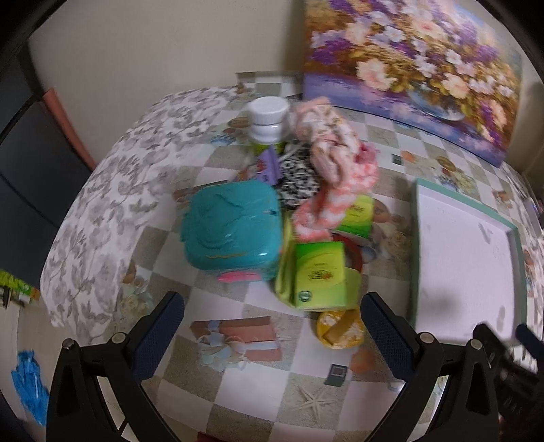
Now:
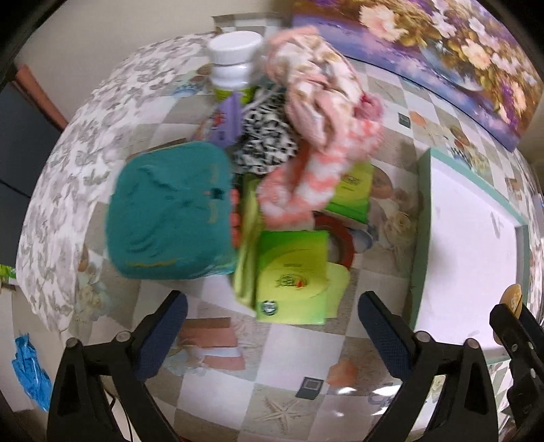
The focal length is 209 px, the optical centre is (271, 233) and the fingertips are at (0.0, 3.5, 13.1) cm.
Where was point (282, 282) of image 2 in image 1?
[314, 276]
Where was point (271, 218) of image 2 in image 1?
[302, 236]
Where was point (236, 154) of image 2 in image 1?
[277, 191]
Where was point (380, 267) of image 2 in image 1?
[384, 273]
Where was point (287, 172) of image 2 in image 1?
[313, 203]
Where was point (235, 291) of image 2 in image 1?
[275, 291]
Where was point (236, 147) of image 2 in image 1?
[277, 186]
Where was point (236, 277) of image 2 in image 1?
[277, 279]
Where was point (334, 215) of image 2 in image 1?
[346, 234]
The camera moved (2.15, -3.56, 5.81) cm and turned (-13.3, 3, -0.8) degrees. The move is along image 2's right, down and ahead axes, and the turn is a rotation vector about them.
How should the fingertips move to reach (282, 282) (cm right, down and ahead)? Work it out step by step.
Match in image 1: (314, 276)
Lens distortion: small
Without the rotation = (314, 276) rotated by (13.3, -3, 0.8) degrees = (302, 227)
Disparity in y = 227 - 282 = -55 px
Pixels from centre = 227 - 233 = -6 px
Depth = (focal length * move down - pixels from centre * move ahead) / disparity = (209 * (-3.56) - (-6) * 5.81) / (-55) = (-744.04 - (-34.86)) / (-55) = -709.18 / (-55) = 12.9 cm
Right of the camera = (x - centre x) * depth / focal length = (282 - 271) * 12.9 / 209 = 0.7 cm
Down from the camera = (y - centre y) * depth / focal length = (282 - 233) * 12.9 / 209 = 3.0 cm
Offset = (right, down, depth) - fingertips = (0.7, 3.0, 12.9) - (0.0, 3.5, 13.1) = (0.7, -0.5, -0.2) cm
Between the fingers? yes
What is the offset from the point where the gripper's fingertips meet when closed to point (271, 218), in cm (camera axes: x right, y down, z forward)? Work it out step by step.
Match in image 1: (302, 236)
Lens distortion: small
Without the rotation = (302, 236) rotated by (13.3, -3, 0.8) degrees = (292, 187)
Disparity in y = 187 - 218 = -31 px
Pixels from centre = 187 - 233 = -46 px
Depth = (focal length * move down - pixels from centre * move ahead) / disparity = (209 * (-3.56) - (-46) * 5.81) / (-31) = (-744.04 - (-267.26)) / (-31) = -476.78 / (-31) = 15.4 cm
Right of the camera = (x - centre x) * depth / focal length = (271 - 271) * 15.4 / 209 = 0.0 cm
Down from the camera = (y - centre y) * depth / focal length = (218 - 233) * 15.4 / 209 = -1.1 cm
Offset = (right, down, depth) - fingertips = (0.0, -1.1, 15.4) - (0.0, 3.5, 13.1) = (0.0, -4.6, 2.3) cm
Between the fingers? no
